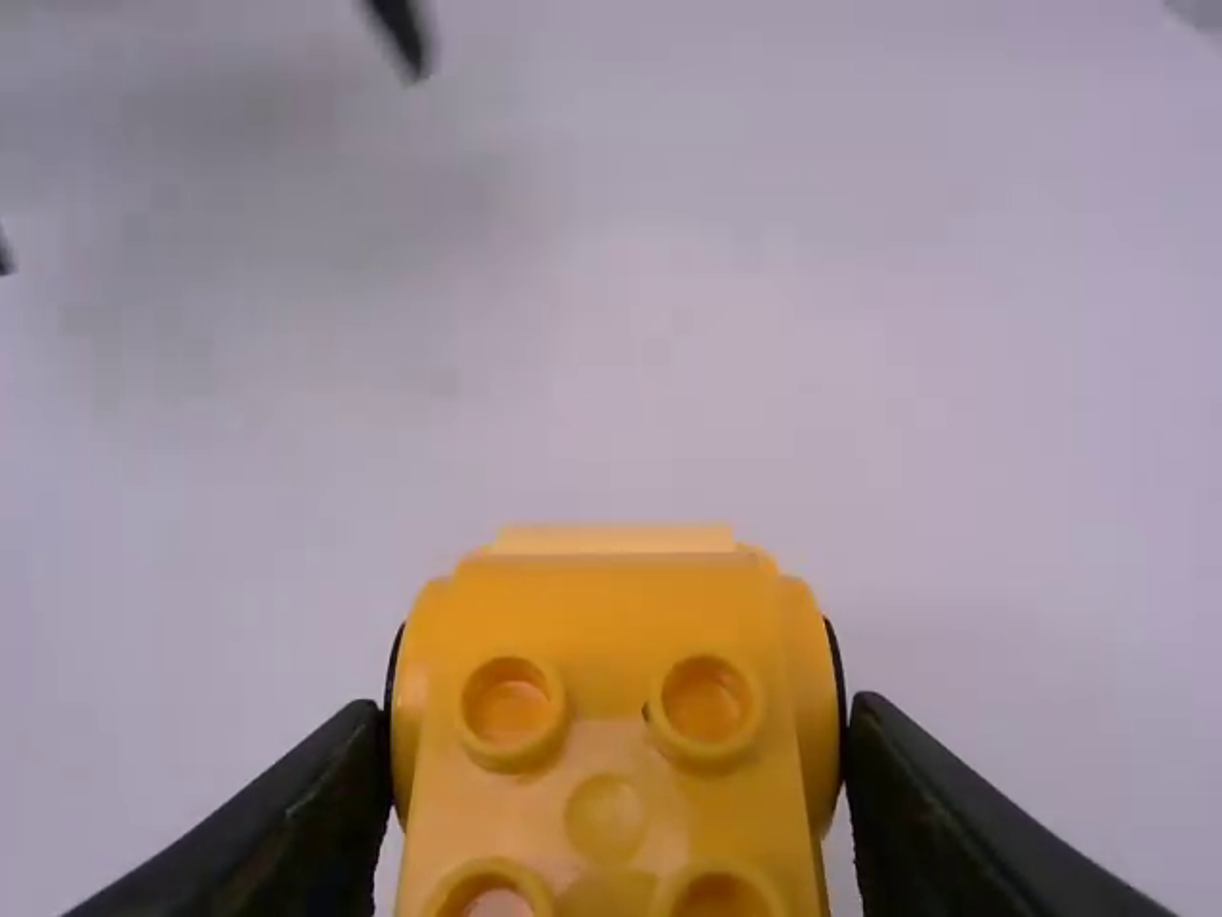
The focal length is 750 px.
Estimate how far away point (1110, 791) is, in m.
0.157
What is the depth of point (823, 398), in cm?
21.2
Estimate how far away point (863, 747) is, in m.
0.079
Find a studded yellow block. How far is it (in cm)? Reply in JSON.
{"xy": [617, 721], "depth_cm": 6.6}
